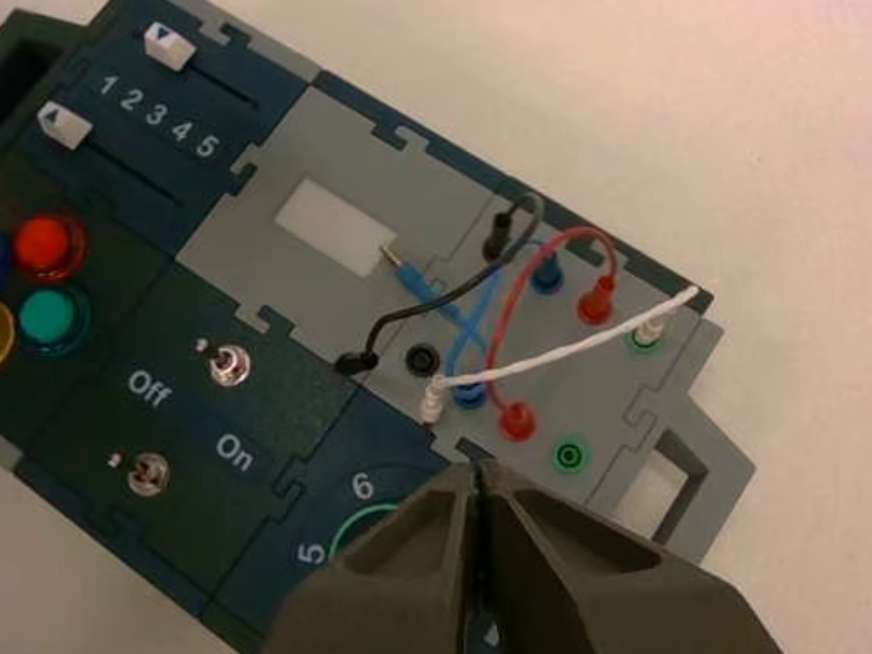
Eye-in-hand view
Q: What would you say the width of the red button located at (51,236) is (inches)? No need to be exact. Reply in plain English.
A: Maybe 1 inch.
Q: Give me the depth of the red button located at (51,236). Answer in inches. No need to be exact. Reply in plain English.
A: Somewhere near 12 inches.
